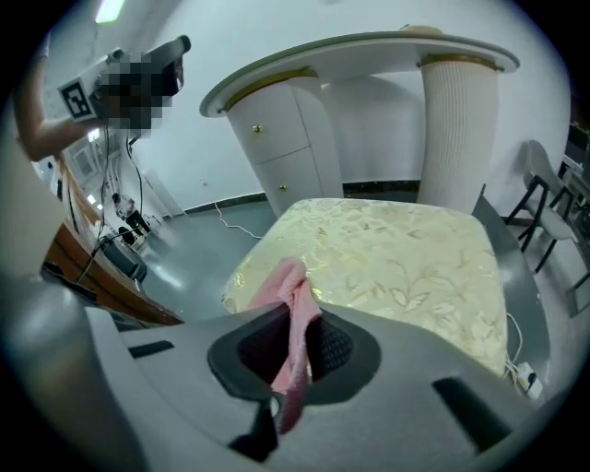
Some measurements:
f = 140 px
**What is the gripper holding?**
A pink cloth

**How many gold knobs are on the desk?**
Two

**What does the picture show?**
A fisheye view of a gripper with pink fabric in its jaws, in front of a cream floral-patterned padded surface and a white desk with gold trim.

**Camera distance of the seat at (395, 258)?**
About 13.2 centimeters.

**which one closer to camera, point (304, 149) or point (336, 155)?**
Point (304, 149) is the nearer one.

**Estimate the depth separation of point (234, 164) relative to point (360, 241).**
I'd say 100.3 centimeters.

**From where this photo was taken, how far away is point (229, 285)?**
The camera is 18.4 centimeters from point (229, 285).

